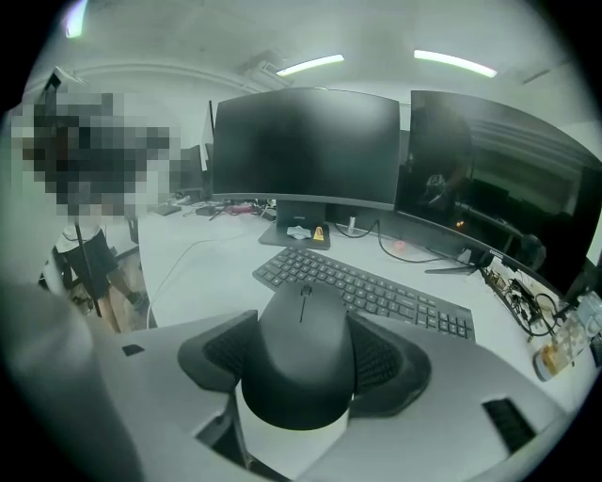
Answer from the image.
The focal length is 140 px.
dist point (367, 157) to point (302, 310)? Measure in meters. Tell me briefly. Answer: The vector from point (367, 157) to point (302, 310) has a length of 0.39 meters.
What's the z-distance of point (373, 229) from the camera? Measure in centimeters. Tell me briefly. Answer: Point (373, 229) is at a depth of 48 centimeters.
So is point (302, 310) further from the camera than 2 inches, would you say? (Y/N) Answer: Y
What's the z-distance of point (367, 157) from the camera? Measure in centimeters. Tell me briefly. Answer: The camera is separated from point (367, 157) by 32 centimeters.
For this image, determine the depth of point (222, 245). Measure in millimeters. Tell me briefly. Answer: The depth of point (222, 245) is 391 millimeters.
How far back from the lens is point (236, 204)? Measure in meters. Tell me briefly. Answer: The depth of point (236, 204) is 0.75 meters.
